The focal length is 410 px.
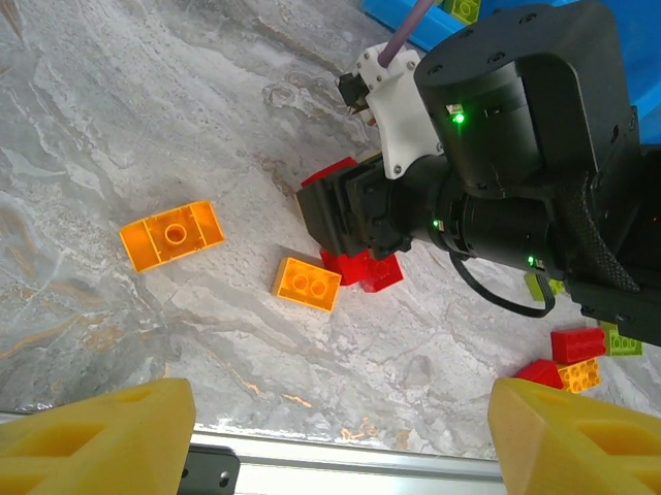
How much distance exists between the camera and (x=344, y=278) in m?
0.324

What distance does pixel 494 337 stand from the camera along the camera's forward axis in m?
0.422

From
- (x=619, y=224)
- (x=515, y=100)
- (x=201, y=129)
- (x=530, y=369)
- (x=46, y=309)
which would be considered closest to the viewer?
(x=515, y=100)

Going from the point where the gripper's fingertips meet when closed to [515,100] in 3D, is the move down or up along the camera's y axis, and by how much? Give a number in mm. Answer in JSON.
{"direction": "up", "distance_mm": 90}

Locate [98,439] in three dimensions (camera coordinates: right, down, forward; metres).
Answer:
(-0.038, 0.030, 0.064)

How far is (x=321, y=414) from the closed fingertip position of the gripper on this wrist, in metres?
0.267

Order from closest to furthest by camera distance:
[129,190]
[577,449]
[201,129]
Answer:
[577,449], [129,190], [201,129]

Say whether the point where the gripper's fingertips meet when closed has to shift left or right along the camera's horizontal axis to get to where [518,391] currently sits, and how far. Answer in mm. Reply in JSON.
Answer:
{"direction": "right", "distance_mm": 35}

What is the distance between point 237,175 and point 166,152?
5.5 centimetres

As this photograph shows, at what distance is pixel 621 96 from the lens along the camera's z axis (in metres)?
0.158

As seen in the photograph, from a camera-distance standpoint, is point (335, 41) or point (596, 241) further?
point (335, 41)

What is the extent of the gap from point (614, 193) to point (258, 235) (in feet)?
0.793

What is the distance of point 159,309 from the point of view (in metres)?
0.295

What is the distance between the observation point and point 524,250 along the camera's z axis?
0.193 m

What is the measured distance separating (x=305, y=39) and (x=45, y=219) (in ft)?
0.837

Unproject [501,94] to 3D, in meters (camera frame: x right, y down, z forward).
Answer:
(0.061, -0.057, 0.149)

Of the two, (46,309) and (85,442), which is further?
(46,309)

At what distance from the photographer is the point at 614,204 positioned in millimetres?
170

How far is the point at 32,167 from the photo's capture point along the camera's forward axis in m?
0.270

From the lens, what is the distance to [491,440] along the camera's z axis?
0.410 meters

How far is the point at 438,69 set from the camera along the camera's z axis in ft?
0.546

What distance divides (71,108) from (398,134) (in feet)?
0.751

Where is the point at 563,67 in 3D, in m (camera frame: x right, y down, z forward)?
(0.076, -0.060, 0.133)

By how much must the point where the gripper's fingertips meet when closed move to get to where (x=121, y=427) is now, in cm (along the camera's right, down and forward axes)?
(-3.7, -0.5, -2.6)

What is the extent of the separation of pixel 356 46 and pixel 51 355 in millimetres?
356

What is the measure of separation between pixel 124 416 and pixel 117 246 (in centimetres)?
24.9

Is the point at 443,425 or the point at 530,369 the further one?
the point at 530,369
